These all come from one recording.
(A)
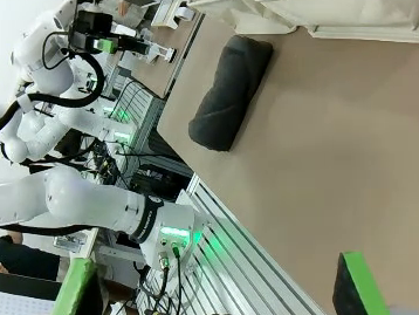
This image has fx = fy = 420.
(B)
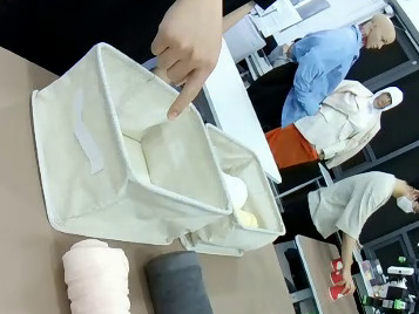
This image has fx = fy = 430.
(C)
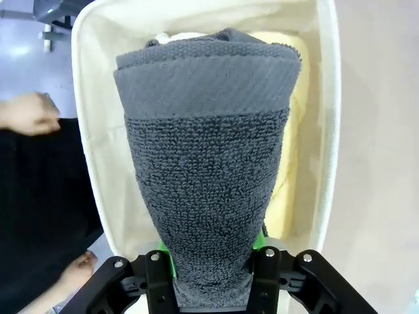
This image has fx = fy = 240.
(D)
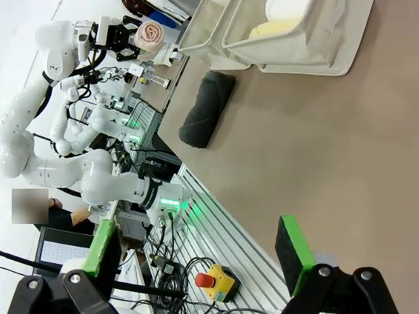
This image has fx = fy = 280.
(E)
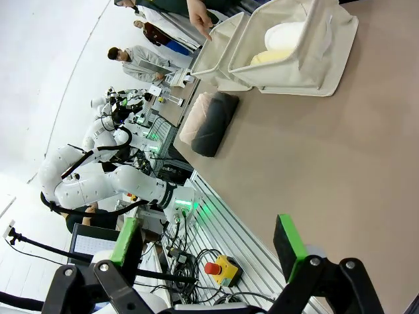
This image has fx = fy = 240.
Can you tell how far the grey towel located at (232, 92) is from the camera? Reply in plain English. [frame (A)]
72.9cm or so.
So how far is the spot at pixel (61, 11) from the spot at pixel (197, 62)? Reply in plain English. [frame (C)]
They're about 122.9cm apart.
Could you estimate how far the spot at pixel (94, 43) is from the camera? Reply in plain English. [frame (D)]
Depth: 68.1cm.
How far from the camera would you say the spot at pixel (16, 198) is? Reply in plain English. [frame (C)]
32.2cm, roughly.
